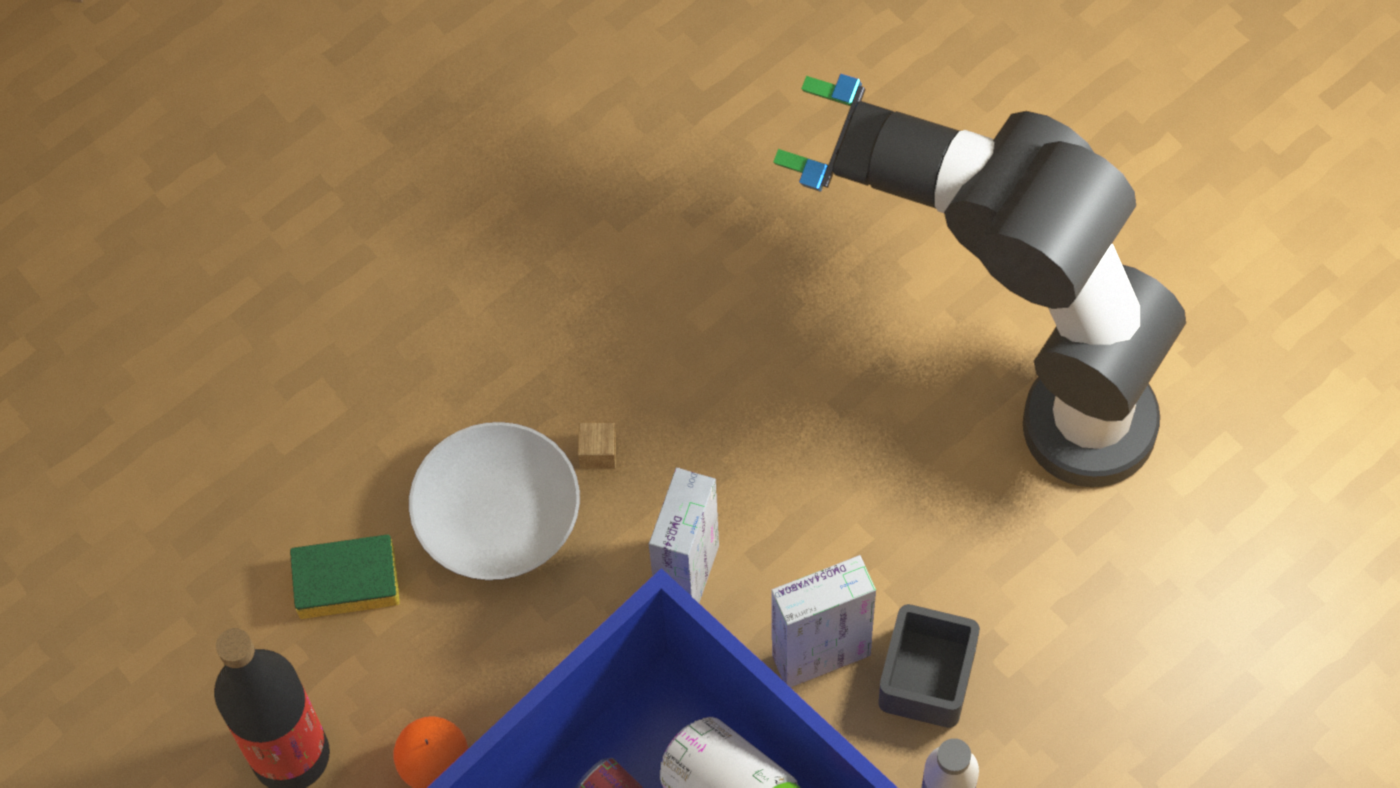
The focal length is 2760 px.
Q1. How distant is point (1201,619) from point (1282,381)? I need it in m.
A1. approximately 0.27 metres

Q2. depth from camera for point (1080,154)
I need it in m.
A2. approximately 2.43 metres

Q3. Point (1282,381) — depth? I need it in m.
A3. approximately 2.77 metres

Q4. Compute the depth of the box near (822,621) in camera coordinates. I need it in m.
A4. approximately 2.51 metres

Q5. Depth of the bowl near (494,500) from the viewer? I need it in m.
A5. approximately 2.73 metres

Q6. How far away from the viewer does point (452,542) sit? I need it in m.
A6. approximately 2.70 metres

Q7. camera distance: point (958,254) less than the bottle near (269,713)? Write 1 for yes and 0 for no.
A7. 0

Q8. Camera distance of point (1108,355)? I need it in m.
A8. approximately 2.52 metres

